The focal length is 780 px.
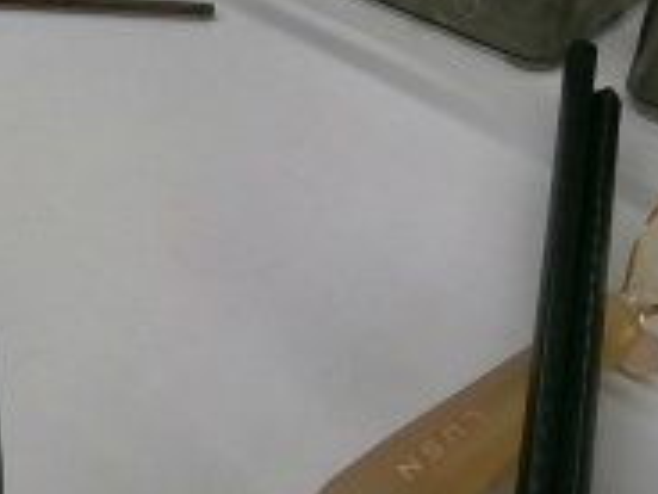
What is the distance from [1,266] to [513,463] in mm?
131

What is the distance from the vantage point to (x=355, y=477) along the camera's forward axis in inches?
5.12

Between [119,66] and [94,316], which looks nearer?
[94,316]

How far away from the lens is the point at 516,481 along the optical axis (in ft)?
0.466

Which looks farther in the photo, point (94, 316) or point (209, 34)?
point (209, 34)

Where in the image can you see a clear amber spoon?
(459, 445)

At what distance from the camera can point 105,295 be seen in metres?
0.182

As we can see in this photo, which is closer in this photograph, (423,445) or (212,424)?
(423,445)

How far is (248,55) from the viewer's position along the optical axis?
248 mm

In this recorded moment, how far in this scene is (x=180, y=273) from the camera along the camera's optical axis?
18.5 cm

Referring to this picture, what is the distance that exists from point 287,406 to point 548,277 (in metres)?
0.058

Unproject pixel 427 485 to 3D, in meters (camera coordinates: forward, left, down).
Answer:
(0.130, -0.016, 0.040)

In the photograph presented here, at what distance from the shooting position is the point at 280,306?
176 millimetres

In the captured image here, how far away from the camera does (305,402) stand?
0.518ft

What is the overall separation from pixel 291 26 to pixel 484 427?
6.43 inches

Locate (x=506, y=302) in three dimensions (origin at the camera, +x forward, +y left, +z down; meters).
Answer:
(0.172, -0.038, 0.012)

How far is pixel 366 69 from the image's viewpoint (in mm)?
237

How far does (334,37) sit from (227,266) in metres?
0.099
